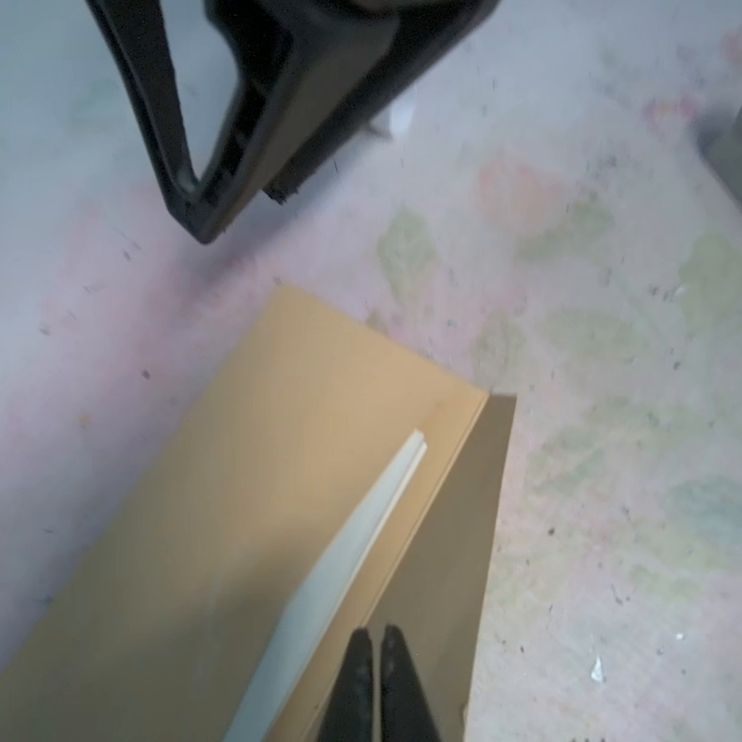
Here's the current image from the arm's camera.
Question: Would a sideways shift to the camera's left take the gripper away from or toward the envelope?
Answer: toward

Question: Would nudging the envelope a little to the left in the camera's view make the gap between the envelope and the gripper smaller or larger?
Answer: larger

